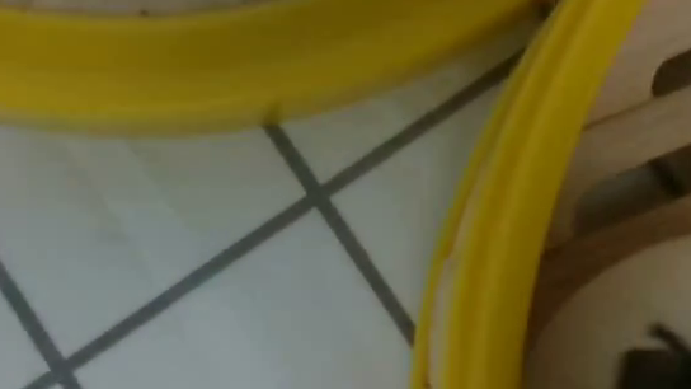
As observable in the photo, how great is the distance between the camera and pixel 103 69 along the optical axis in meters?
0.162

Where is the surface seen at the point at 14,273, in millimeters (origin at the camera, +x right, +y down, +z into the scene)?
(-49, 12, 173)

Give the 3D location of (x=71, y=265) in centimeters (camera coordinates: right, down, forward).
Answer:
(-4.1, 1.1, 17.4)

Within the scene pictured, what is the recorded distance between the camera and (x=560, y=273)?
14.7 centimetres

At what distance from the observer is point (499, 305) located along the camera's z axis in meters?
0.116

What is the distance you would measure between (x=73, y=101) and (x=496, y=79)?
0.065 meters

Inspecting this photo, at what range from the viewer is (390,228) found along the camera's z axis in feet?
0.579

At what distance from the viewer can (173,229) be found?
0.575 ft

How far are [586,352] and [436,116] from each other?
0.218 ft

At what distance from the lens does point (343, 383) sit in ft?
0.567

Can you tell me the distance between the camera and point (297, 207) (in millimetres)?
177

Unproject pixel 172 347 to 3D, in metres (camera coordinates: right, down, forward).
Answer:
(-0.026, 0.023, 0.173)

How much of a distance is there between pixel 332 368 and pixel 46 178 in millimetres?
52

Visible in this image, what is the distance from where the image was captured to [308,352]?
6.83 inches

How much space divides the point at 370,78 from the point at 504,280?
0.055 m

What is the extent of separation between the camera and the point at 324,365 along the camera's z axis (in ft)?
0.568
